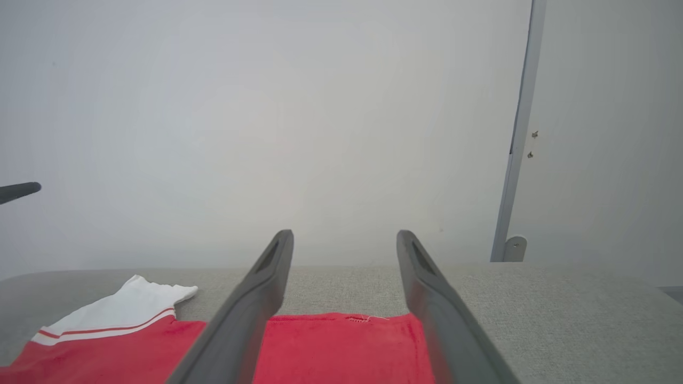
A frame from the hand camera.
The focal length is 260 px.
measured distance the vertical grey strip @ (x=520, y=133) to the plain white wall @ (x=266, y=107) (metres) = 0.421
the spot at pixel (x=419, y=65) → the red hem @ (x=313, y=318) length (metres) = 0.375
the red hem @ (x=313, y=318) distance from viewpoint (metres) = 0.281
